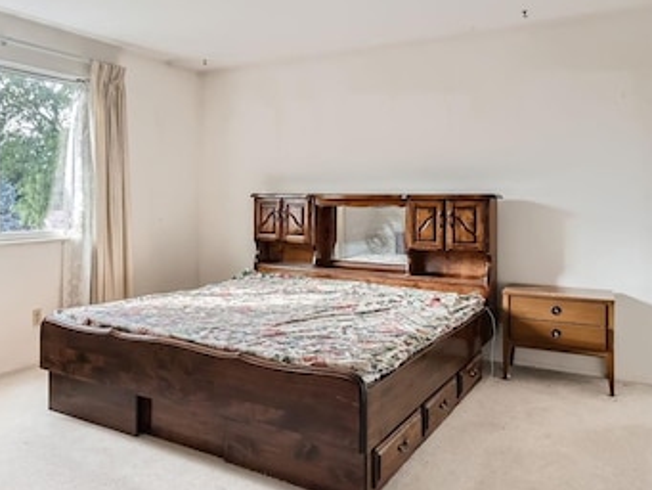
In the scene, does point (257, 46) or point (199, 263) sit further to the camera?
point (199, 263)

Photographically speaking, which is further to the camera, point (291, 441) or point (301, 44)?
point (301, 44)

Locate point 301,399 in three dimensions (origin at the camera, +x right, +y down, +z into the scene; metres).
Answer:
(-0.11, 0.60, 2.41)

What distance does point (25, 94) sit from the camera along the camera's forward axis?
3.78 metres

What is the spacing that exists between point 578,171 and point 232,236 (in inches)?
108

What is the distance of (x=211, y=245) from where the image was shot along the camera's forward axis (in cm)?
543

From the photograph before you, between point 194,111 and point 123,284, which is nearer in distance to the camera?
point 123,284

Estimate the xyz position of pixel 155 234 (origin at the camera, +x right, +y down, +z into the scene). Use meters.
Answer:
(-1.46, -0.09, 4.95)

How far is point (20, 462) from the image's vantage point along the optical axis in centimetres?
249

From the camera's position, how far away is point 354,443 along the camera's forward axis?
2321mm

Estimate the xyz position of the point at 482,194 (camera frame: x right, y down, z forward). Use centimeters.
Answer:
(104, -36, 432)

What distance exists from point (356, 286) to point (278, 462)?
6.44ft

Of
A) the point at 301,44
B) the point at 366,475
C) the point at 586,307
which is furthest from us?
the point at 301,44

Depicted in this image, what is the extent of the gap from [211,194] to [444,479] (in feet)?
11.5

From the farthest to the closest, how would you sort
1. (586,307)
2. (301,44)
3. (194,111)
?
(194,111), (301,44), (586,307)

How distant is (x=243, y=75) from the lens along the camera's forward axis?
522 centimetres

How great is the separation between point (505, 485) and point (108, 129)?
11.1 feet

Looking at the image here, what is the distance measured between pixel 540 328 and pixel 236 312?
1872 mm

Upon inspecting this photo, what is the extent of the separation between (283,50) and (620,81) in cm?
229

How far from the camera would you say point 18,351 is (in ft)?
12.5

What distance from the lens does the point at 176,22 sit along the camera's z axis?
12.4ft

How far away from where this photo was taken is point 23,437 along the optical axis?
2743 mm

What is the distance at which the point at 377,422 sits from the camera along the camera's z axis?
2.40 meters
